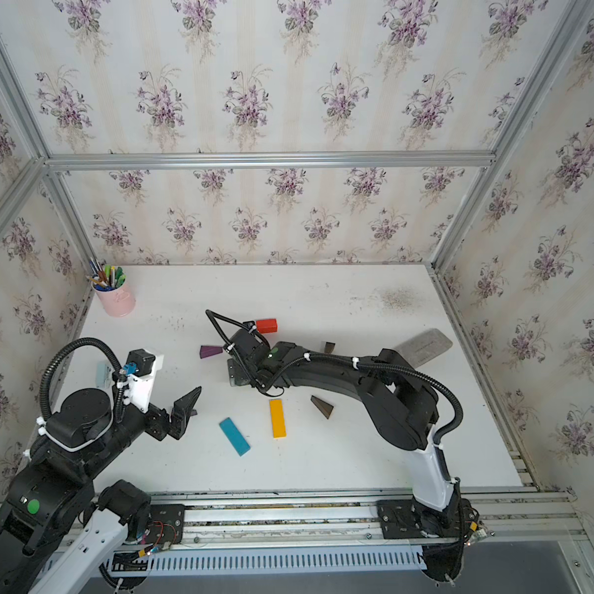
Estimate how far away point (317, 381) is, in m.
0.61
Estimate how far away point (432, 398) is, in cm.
54.5
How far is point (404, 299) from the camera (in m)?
1.14
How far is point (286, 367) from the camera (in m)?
0.64
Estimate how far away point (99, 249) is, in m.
1.20
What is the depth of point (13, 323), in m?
0.88
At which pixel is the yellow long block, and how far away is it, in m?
(277, 420), 0.888 m
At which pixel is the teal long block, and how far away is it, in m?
(227, 424), 0.871 m
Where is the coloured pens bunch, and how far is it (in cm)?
(104, 277), 104.1 cm
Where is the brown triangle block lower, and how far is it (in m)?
(326, 409), 0.882 m
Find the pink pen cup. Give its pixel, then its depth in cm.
(121, 302), 102.8 cm
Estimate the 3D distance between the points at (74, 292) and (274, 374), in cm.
78.6
